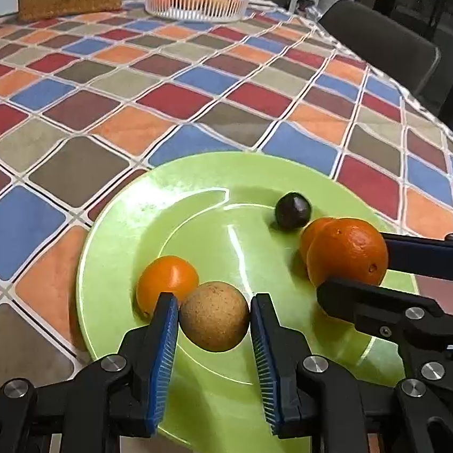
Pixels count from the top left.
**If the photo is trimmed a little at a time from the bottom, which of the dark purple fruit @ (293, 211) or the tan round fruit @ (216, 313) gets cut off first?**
the tan round fruit

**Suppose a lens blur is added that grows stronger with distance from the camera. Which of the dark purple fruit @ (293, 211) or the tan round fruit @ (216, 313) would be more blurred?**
the dark purple fruit

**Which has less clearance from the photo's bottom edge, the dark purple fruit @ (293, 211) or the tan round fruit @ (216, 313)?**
the tan round fruit

